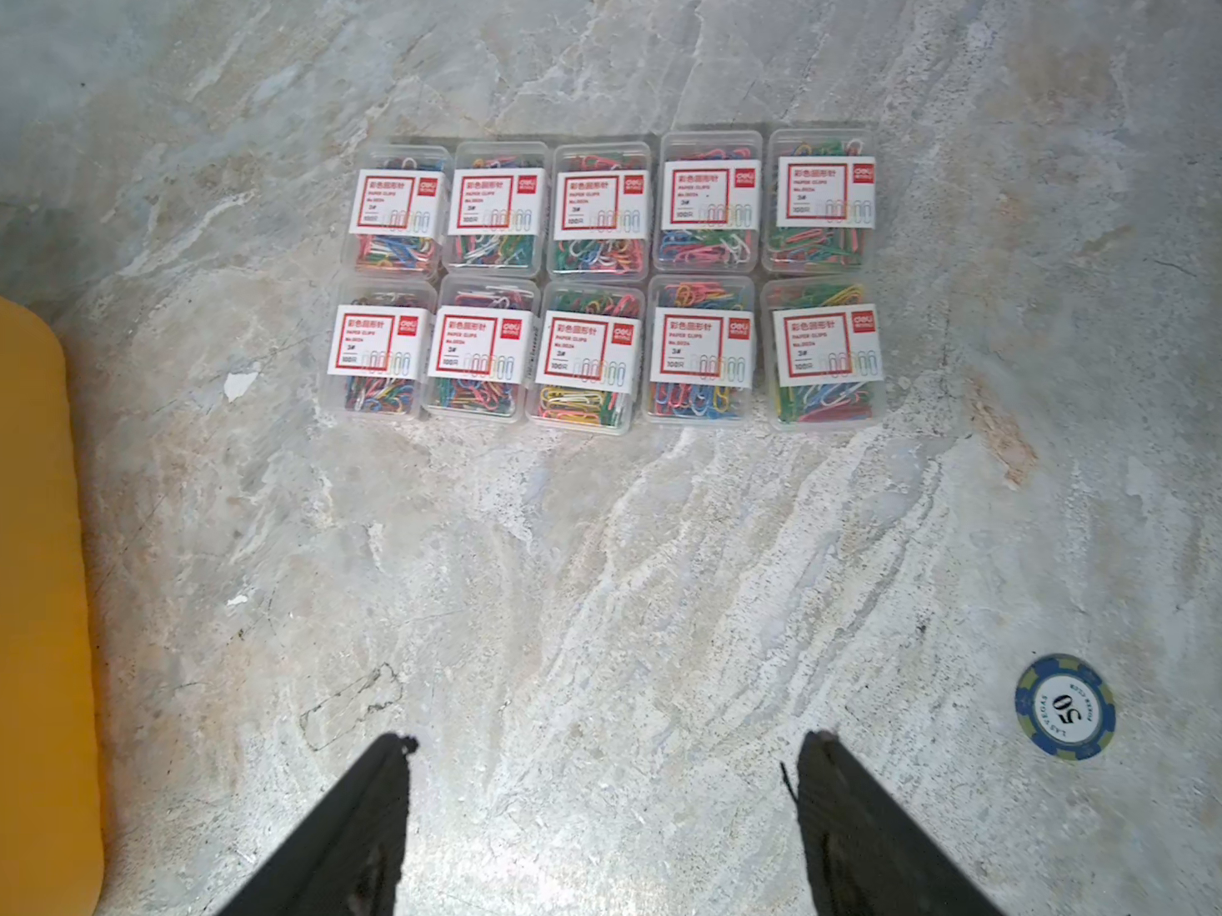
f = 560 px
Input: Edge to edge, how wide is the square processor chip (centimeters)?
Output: No square processor chip in this image.
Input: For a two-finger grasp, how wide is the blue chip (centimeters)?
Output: 4.0 centimeters.
